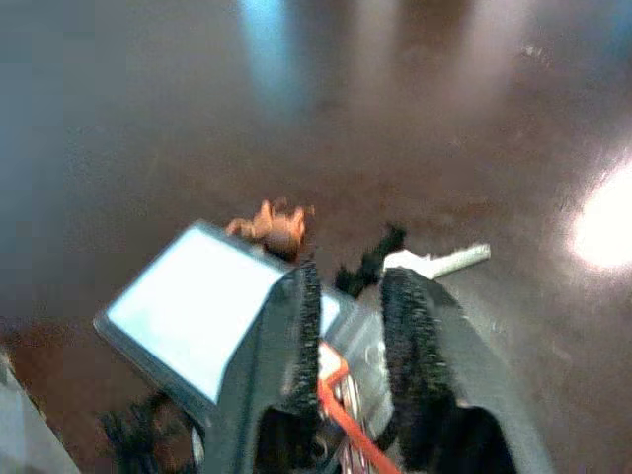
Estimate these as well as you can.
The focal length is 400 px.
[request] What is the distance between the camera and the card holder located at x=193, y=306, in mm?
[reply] The depth is 153 mm.
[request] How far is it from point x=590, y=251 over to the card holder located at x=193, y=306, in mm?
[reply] About 167 mm, straight-line.
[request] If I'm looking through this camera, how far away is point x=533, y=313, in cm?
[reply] About 15.1 cm from the camera.
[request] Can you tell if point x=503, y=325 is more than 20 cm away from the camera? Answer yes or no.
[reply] no
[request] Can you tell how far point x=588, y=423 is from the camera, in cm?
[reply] It's roughly 12.5 cm from the lens.
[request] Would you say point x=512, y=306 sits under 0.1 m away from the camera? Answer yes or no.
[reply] no
